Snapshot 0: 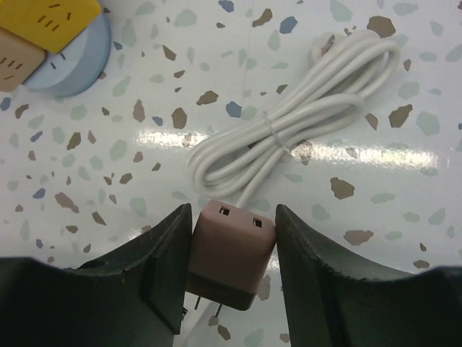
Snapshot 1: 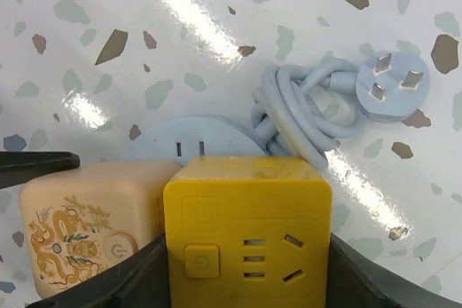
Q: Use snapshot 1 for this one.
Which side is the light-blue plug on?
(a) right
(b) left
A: (a) right
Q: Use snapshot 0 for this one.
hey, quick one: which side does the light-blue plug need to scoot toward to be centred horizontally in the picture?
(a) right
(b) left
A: (a) right
